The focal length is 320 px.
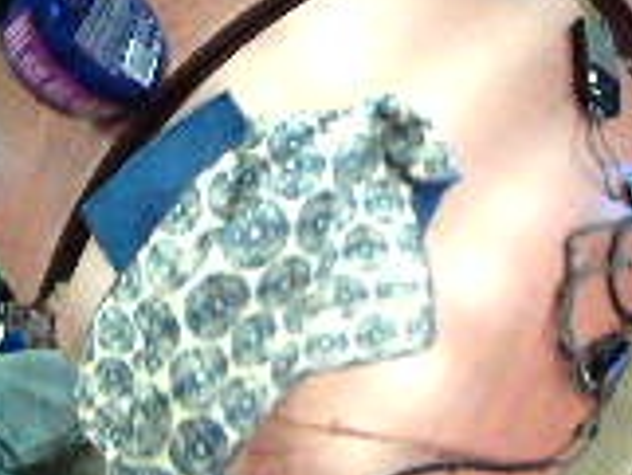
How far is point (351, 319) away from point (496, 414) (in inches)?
7.49

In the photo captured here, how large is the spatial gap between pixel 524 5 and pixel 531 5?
16mm

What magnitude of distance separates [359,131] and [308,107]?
0.06 metres

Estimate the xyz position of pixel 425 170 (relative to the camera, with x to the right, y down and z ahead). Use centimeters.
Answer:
(7.9, -5.0, 22.4)

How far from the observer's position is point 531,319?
0.26 metres

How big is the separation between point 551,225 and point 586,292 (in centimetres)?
9.5

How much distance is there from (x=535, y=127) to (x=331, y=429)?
36.0cm

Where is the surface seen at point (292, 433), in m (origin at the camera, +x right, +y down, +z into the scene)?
(-0.029, 0.171, 0.252)

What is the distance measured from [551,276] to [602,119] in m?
0.22

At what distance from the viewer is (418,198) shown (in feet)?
0.83

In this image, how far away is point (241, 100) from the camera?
0.25m

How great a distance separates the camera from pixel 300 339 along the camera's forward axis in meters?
0.24

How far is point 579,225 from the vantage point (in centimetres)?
26.7

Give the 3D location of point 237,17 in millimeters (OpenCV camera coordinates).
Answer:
(-88, -211, 264)

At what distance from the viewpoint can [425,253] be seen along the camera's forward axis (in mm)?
255

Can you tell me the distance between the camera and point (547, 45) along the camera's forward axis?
0.896ft

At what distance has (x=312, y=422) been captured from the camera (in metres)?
0.25

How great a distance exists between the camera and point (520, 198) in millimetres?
263
